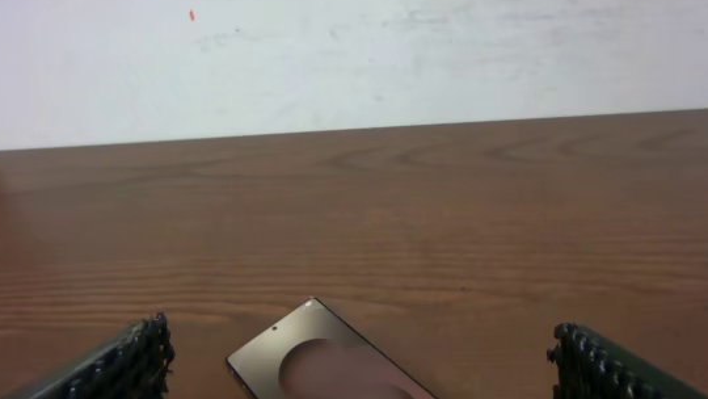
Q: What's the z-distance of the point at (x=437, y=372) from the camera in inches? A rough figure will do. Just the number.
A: 11
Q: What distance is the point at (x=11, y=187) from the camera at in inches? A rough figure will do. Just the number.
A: 21
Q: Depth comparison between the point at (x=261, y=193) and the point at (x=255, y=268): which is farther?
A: point at (x=261, y=193)
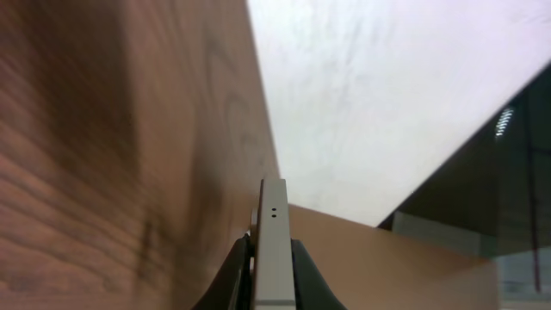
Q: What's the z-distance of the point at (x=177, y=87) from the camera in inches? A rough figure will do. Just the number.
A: 10
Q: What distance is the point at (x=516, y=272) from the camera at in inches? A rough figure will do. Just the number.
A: 98
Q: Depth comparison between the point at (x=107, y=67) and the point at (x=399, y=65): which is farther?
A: point at (x=399, y=65)
